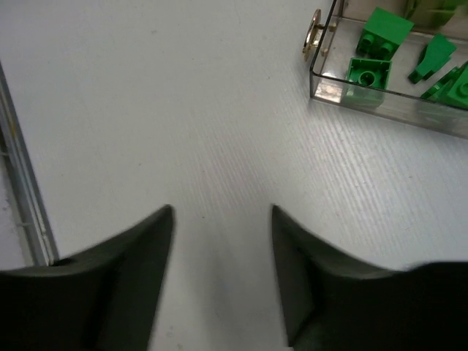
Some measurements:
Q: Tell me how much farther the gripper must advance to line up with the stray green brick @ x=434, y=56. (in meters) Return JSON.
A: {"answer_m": 0.138}
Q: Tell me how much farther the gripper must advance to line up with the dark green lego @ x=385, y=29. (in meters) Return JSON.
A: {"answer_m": 0.150}
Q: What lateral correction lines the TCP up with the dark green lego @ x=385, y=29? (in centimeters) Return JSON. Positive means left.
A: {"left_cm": -12.4}
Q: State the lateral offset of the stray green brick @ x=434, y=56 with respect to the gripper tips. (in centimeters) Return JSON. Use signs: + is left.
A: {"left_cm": -16.5}
